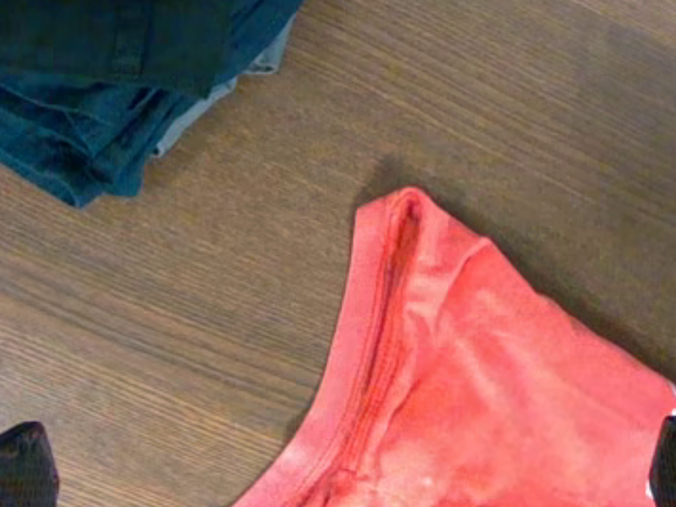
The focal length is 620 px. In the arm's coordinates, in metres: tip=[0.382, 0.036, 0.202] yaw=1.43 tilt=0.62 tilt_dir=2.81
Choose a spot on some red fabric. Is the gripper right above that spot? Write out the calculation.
Red fabric: at (460, 468)
Spot straight below the gripper: (295, 369)
Error right in the picture ≈ 0.080 m
Error up in the picture ≈ -0.046 m
Picture right, in the arm's axes = (cos(yaw), sin(yaw)) = (cos(1.43), sin(1.43)) = (0.140, 0.990)
Picture up, in the arm's axes = (-sin(yaw), cos(yaw)) = (-0.990, 0.140)
Move = error right * picture right + error up * picture up = 0.080 * (0.140, 0.990) + (-0.046) * (-0.990, 0.140) = (0.057, 0.073) m
New position = tip + move = (0.382, 0.036) + (0.057, 0.073) = (0.439, 0.109) m
Distance to move = sqrt(0.057^2 + 0.073^2) = 0.093 m
Lined up (within 0.02 m)? 0.093 >= 0.02, so no
